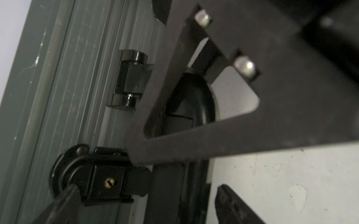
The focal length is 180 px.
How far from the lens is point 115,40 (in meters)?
0.115

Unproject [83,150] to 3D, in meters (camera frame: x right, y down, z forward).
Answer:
(-0.058, 0.022, 0.104)

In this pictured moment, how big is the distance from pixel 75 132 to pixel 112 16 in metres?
0.075

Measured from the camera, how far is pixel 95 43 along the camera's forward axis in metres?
0.105

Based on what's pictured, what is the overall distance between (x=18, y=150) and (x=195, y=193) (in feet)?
0.294

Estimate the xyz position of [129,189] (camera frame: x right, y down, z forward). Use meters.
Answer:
(-0.033, 0.047, 0.119)

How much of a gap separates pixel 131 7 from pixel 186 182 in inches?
4.54

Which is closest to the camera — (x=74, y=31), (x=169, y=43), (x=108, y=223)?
(x=169, y=43)

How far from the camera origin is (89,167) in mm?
101

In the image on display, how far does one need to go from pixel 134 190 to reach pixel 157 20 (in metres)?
0.124

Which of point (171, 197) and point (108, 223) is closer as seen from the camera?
point (171, 197)

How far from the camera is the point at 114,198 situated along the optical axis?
0.113 m

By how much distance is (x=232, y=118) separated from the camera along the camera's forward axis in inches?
2.24

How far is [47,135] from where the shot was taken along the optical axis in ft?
0.301

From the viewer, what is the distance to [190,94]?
0.270ft

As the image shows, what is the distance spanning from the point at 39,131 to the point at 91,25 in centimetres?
6.6

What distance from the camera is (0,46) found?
36.9 cm

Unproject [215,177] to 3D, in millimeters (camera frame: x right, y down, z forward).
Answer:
(35, 61, 199)

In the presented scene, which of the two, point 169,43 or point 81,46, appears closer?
point 169,43

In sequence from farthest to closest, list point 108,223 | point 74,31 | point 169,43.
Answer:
point 108,223, point 74,31, point 169,43

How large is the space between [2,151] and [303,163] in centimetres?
21.3

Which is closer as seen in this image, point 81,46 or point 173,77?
point 173,77

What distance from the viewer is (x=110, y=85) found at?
0.377 ft
